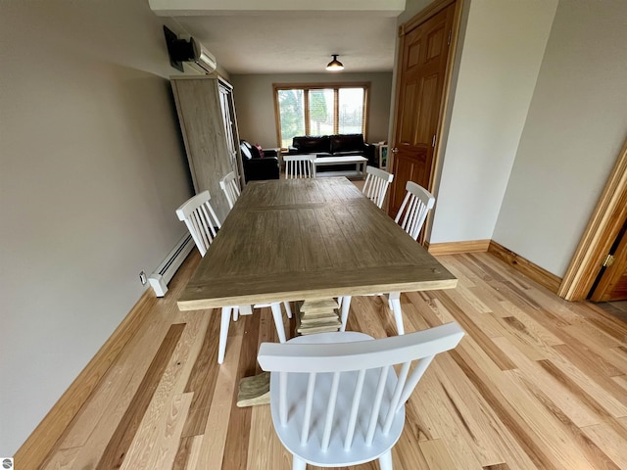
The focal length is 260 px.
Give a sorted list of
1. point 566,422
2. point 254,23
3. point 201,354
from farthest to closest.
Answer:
point 254,23 → point 201,354 → point 566,422

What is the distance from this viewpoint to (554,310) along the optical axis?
68.9 inches

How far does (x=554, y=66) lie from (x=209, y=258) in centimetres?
264

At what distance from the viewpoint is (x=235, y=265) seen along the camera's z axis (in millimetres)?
921

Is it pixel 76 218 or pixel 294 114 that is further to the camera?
pixel 294 114

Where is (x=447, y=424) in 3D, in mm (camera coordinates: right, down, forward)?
(579, 821, 1114)

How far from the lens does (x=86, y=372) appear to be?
129 cm

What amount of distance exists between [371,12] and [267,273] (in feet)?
9.40

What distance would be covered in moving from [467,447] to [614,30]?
7.79 feet

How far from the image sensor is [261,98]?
638cm

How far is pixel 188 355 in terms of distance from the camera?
1.48m

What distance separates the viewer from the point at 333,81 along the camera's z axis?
20.9ft

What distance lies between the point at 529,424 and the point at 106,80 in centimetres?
289

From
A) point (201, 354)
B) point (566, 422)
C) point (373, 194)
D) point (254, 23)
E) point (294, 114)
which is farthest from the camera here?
point (294, 114)

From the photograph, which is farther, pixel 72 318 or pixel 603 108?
pixel 603 108

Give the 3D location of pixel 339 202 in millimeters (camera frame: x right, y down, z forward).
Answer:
(159, -201, 1577)

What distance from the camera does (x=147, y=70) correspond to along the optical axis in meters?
2.11

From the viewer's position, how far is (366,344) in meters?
0.49

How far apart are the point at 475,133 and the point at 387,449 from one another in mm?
2314

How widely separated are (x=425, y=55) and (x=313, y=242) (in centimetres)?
224

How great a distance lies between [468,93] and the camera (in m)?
2.00

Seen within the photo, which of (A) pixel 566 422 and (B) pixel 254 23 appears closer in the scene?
(A) pixel 566 422

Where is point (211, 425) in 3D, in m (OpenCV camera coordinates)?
(-0.45, 0.84, 1.13)
